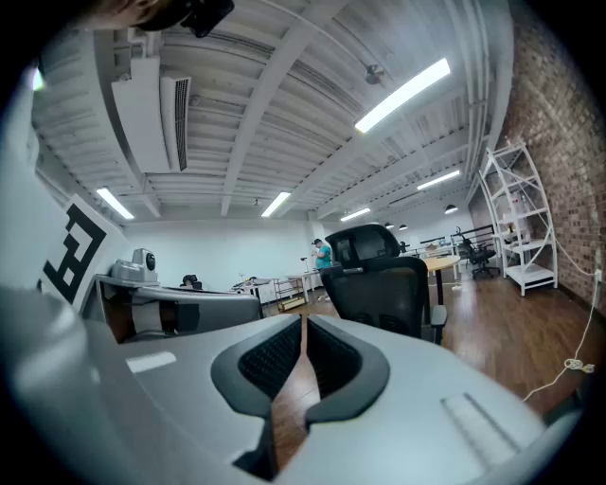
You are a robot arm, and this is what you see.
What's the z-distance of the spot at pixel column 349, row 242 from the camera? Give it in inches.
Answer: 22.0 inches
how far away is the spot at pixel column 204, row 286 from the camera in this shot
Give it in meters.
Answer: 3.121 meters
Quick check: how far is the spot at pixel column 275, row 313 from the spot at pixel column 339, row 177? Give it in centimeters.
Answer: 378.2 centimeters
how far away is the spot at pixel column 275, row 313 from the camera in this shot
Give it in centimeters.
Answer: 318.9 centimeters
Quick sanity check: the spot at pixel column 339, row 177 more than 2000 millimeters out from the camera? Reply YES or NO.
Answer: YES
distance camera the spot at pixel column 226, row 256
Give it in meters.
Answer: 3.559 meters
